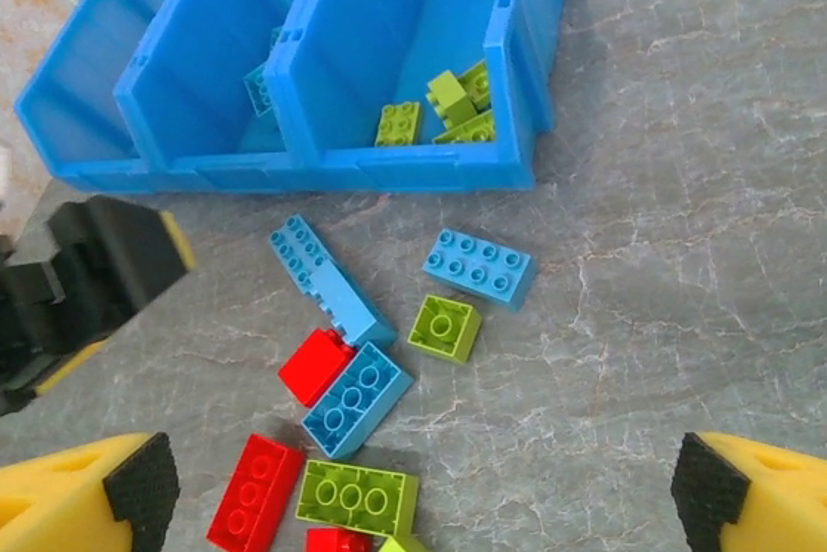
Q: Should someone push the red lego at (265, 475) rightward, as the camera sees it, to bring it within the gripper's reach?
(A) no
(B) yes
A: B
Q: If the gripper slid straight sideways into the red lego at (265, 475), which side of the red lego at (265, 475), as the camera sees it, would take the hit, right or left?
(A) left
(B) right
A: B
